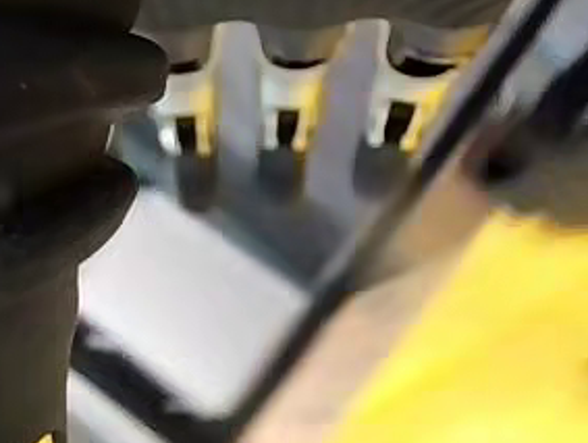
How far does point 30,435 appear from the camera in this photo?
0.213 feet

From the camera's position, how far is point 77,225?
0.057 m

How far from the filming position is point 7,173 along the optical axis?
0.051 metres

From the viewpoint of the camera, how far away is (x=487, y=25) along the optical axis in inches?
3.92

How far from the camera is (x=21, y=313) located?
0.189ft

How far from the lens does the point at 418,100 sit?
0.134m

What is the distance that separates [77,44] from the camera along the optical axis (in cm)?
5.1

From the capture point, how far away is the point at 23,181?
53 mm
